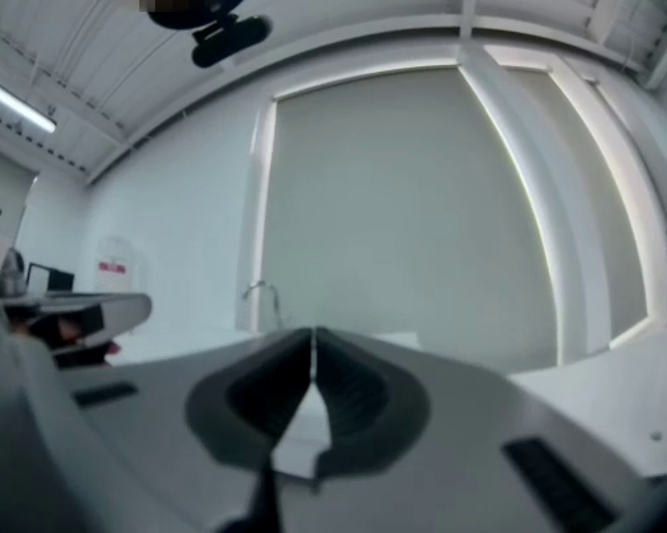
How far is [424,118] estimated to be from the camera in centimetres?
98.2

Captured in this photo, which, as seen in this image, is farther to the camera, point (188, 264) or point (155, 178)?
point (155, 178)

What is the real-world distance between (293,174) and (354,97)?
2.418 feet

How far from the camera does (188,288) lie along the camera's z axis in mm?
984

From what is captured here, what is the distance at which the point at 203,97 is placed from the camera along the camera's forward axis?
134.8cm

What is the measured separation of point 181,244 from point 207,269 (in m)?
0.325

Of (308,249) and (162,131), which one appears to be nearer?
(308,249)

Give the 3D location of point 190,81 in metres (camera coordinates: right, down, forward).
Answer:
(-1.333, -1.716, 1.109)

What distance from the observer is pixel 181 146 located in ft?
4.133

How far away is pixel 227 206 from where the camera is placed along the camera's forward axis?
1.004m

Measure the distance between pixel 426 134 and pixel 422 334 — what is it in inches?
42.12

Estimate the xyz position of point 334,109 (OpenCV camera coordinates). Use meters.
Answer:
(0.034, -1.077, 1.132)

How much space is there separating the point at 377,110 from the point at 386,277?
105.4 centimetres

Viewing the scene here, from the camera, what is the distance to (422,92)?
1003 mm

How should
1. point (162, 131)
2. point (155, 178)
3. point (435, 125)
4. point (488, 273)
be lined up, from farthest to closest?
point (162, 131), point (155, 178), point (435, 125), point (488, 273)

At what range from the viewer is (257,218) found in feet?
3.580

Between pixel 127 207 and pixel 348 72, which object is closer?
pixel 348 72

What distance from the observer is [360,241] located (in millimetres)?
990

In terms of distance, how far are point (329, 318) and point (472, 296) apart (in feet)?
2.197

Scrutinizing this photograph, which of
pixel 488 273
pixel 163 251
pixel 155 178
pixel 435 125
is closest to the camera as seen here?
pixel 488 273

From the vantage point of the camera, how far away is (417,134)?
38.75 inches

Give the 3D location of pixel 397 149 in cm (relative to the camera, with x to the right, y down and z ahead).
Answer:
(37.8, -65.1, 100.3)

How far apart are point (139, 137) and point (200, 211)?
6.165 ft
